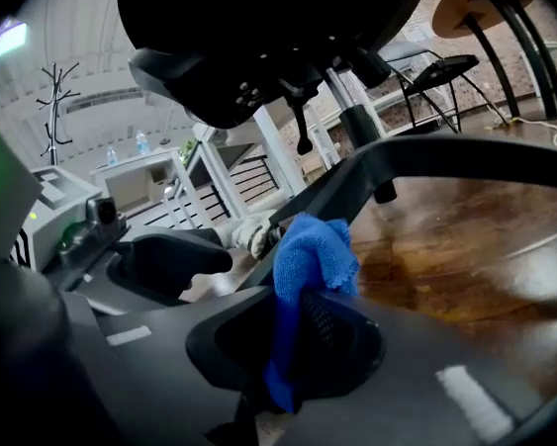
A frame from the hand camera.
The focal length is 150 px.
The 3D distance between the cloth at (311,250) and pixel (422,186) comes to forty-five centimetres.
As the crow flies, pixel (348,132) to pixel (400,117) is two hundred sixty-one centimetres.
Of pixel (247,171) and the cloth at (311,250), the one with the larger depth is pixel (247,171).
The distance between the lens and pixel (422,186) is thirty-one centimetres.
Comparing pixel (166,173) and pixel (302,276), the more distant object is pixel (166,173).
